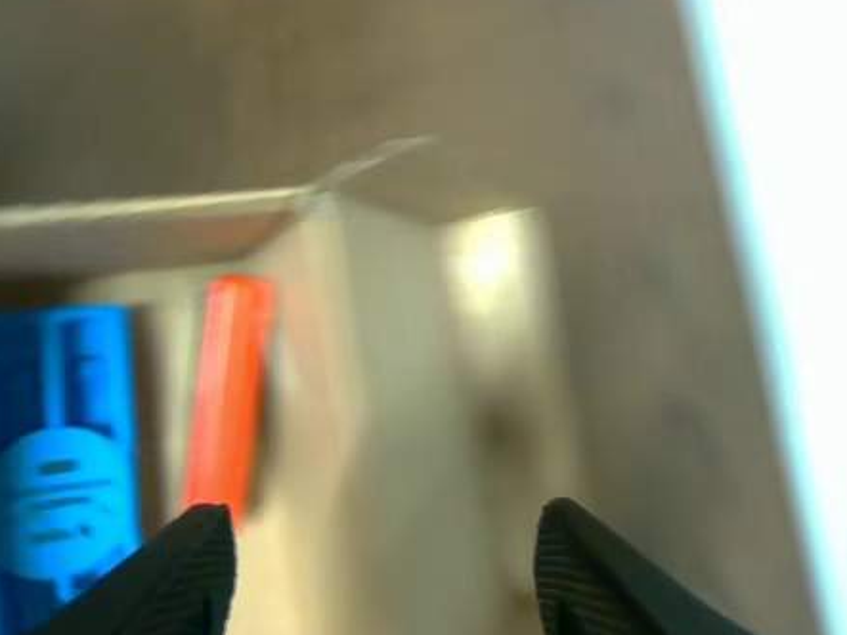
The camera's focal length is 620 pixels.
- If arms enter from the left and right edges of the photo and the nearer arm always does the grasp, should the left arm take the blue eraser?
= yes
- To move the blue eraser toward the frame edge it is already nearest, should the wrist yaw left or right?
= right
